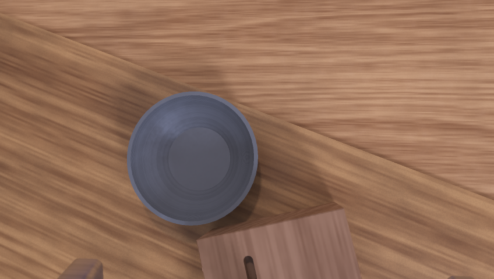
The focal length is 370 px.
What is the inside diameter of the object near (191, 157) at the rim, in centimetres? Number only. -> 7.6
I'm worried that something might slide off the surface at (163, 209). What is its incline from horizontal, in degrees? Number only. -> 58
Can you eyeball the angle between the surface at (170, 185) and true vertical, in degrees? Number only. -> 48
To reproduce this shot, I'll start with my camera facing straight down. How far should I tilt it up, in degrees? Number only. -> 8
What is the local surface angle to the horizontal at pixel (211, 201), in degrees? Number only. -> 45
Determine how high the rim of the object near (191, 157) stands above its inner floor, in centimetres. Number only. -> 2.0
